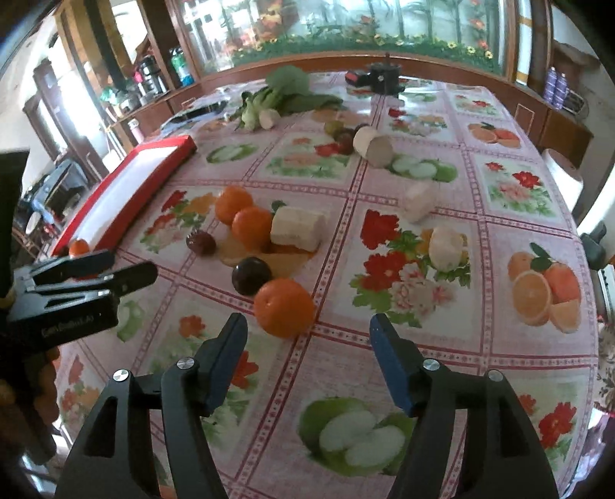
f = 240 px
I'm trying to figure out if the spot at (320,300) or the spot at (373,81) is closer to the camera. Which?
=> The spot at (320,300)
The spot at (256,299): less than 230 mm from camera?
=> Yep
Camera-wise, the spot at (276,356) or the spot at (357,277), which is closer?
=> The spot at (276,356)
